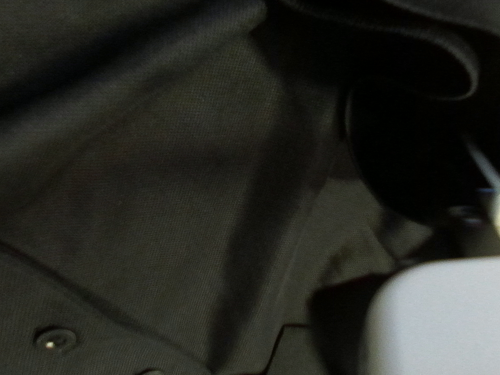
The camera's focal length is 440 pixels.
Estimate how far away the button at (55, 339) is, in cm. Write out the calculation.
True size: about 1.3 cm
Opposite edges: (35, 337), (76, 342)
Apparent size = sqrt((76 - 35)^2 + (342 - 337)^2) = 41 px
Distance from the camera = focal length * true size / apparent size = 440 * 1.3 / 41 = 14.0 cm
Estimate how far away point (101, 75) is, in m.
0.111
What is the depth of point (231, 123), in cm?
14.3
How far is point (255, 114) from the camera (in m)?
0.146
